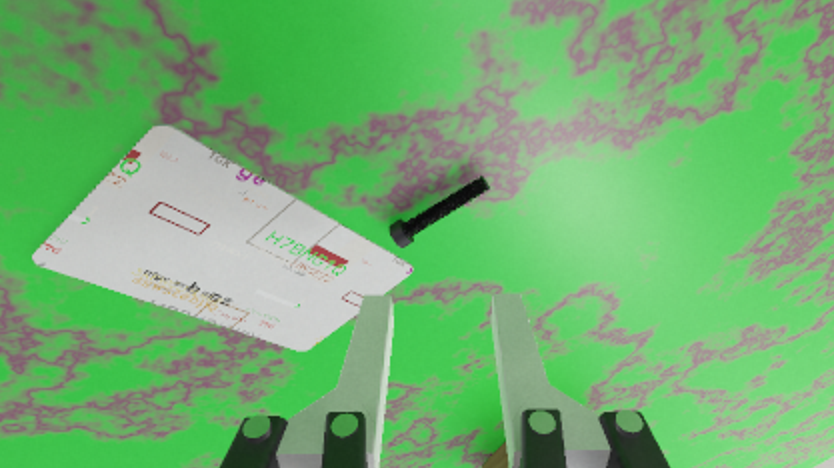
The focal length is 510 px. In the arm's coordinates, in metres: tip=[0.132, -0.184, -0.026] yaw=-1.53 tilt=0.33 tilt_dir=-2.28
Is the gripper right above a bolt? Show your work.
Bolt: pixel (435, 213)
Spot straight below the gripper: (415, 221)
Offset right in the picture: about 0.006 m
Offset up in the picture: about 0.004 m
Picture right, in the arm's axes = (cos(yaw), sin(yaw)) = (cos(-1.53), sin(-1.53)) = (0.041, -0.999)
Picture up, in the arm's axes = (-sin(yaw), cos(yaw)) = (0.999, 0.041)
Move = offset right * picture right + offset up * picture up = 0.006 * (0.041, -0.999) + 0.004 * (0.999, 0.041) = (0.004, -0.006) m
Target = tip + move = (0.132, -0.184) + (0.004, -0.006) = (0.136, -0.190) m
Length of the move = sqrt(0.004^2 + (-0.006)^2) = 0.007 m
Lined up (within 0.02 m)? 0.007 < 0.02, so yes
